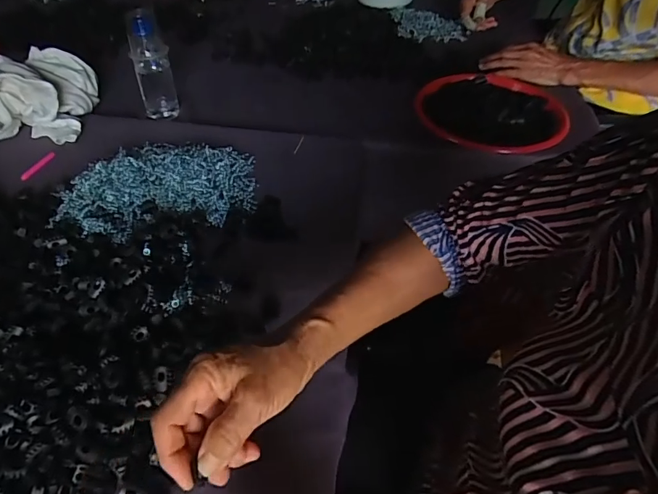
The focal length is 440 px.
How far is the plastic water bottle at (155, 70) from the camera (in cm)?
74.5
